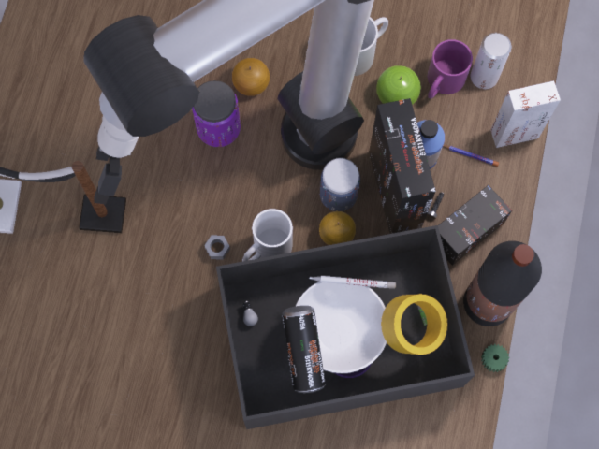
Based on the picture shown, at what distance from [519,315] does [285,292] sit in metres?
1.00

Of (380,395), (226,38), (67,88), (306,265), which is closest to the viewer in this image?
(226,38)

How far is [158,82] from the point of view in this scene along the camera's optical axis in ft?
4.42

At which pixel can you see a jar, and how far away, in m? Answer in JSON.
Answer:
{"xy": [340, 184], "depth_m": 1.865}

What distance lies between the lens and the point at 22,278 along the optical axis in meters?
1.92

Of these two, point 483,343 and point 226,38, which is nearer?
point 226,38

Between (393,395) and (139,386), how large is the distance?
437 millimetres

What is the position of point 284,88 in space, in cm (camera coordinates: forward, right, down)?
(186.9, -2.5, -23.5)

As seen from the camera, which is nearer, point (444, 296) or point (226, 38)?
point (226, 38)

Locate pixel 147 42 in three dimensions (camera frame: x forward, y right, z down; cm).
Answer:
(137.0, -19.2, -23.0)

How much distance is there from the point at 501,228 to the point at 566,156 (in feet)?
3.23

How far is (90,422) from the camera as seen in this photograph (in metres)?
1.85

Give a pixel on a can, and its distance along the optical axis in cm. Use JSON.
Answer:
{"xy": [490, 60], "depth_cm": 192.0}

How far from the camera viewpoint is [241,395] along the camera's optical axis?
174.2 cm

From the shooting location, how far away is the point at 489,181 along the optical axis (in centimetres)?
198.2

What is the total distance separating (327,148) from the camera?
190.4 centimetres

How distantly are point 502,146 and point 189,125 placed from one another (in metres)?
0.58

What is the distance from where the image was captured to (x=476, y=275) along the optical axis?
1782 mm

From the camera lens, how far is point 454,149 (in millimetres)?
1992
